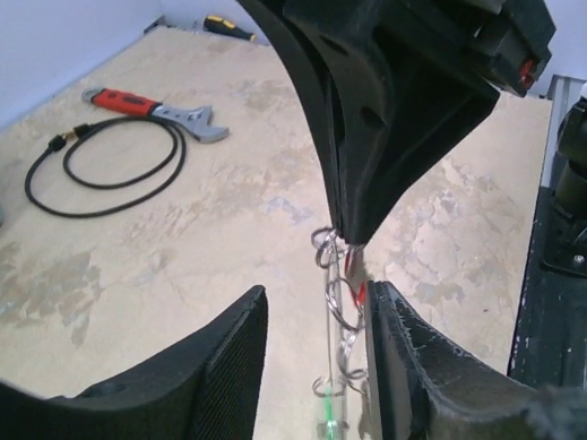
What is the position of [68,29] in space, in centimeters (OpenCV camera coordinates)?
(-35.3, -30.1, 80.3)

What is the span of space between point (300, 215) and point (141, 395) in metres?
0.48

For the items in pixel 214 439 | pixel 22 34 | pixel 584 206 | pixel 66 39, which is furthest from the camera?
pixel 66 39

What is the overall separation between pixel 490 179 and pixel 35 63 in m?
0.68

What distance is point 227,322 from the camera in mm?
111

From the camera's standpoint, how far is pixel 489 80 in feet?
0.48

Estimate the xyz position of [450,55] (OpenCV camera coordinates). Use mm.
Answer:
(41, -43, 123)

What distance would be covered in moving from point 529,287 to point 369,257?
0.531 ft

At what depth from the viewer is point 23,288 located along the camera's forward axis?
0.52m

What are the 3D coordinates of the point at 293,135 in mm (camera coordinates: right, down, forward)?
(2, -115, 660)

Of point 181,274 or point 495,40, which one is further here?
point 181,274

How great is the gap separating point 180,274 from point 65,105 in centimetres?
39.8

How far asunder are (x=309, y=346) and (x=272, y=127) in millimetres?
342

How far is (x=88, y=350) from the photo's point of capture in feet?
1.50

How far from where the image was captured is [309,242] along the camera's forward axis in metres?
0.52

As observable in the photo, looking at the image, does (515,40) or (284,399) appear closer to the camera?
(515,40)

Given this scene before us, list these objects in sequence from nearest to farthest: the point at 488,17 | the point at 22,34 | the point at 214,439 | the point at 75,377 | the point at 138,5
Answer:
the point at 214,439, the point at 488,17, the point at 75,377, the point at 22,34, the point at 138,5

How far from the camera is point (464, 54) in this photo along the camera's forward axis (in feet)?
0.42

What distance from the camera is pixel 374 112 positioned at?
5.04 inches

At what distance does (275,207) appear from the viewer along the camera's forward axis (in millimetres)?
565

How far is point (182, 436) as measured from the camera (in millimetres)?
68

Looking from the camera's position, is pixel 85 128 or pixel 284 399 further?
pixel 85 128

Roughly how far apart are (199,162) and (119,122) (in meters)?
0.16
